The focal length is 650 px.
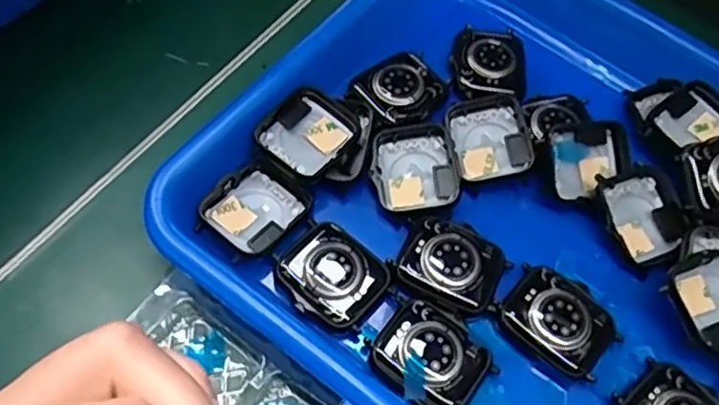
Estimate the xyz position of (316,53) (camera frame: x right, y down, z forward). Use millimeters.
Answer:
(-20, -71, 306)

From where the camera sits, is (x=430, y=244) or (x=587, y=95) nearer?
(x=430, y=244)

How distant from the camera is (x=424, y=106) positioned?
0.312 m

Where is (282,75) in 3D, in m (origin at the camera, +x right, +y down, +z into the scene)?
(-0.035, -0.057, 0.293)

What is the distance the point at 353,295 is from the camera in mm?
262

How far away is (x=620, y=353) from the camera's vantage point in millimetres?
269

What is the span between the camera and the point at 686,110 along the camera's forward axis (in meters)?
0.319

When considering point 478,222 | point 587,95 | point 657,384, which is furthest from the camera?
point 587,95

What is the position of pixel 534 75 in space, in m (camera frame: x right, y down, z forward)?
(0.089, -0.064, 0.330)

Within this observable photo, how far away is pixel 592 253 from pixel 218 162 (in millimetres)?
169

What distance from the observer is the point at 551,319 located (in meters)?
0.262

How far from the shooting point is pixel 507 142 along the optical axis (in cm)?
30.6

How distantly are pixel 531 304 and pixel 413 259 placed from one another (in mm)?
51

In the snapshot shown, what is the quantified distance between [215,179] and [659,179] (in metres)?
0.201

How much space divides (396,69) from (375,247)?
0.299 feet

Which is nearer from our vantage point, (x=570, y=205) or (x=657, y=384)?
(x=657, y=384)

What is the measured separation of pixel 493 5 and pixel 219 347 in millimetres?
241

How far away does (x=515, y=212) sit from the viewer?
0.294 m

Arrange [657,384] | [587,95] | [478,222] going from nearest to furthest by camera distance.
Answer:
[657,384] < [478,222] < [587,95]

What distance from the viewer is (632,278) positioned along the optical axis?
11.22 inches

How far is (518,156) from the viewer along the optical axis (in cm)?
30.3

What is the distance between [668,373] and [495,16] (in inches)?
8.33

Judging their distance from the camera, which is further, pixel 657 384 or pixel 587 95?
pixel 587 95
